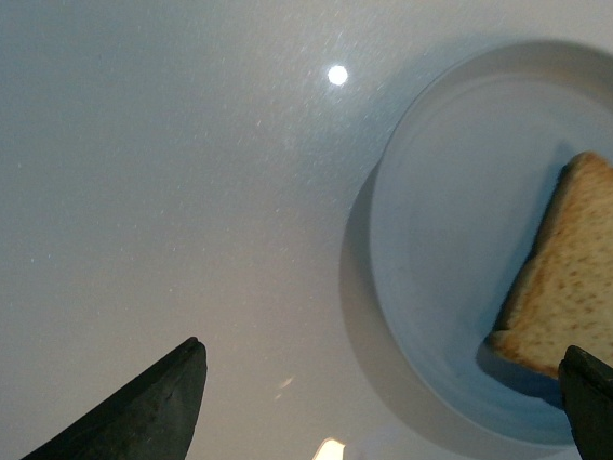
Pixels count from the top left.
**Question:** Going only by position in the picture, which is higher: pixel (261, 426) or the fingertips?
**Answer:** the fingertips

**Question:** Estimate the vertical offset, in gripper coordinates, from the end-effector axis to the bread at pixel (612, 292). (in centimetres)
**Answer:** down by 4.1 centimetres

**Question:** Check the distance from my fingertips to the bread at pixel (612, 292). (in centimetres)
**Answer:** 15.2 centimetres

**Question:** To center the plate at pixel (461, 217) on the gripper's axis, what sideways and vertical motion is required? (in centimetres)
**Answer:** right by 5.4 centimetres and down by 2.1 centimetres

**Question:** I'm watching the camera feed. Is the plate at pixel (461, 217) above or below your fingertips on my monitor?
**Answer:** above

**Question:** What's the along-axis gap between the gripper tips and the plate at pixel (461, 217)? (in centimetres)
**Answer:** 12.9 centimetres

